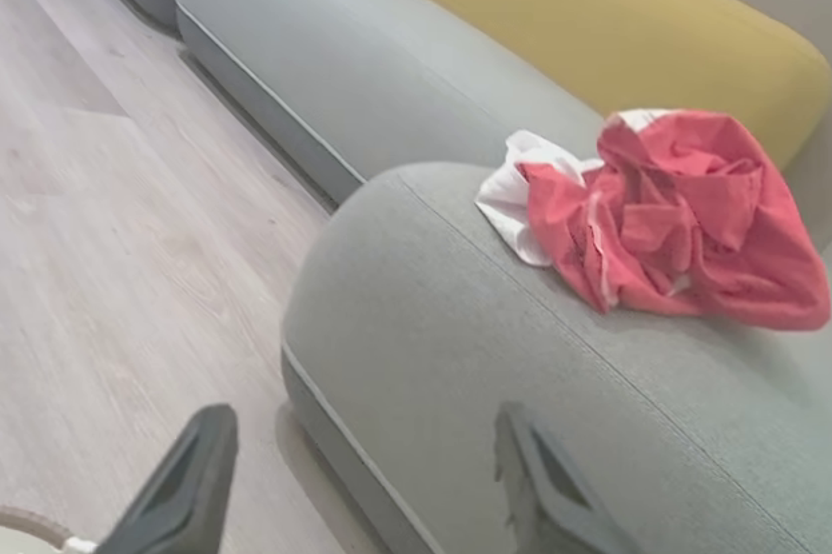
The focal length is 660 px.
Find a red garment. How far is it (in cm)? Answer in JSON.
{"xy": [672, 239], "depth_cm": 52.3}
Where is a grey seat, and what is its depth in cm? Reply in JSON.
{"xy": [767, 446], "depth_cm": 45.4}
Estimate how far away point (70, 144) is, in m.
1.101
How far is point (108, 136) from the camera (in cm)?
118.4
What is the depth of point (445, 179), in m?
0.619
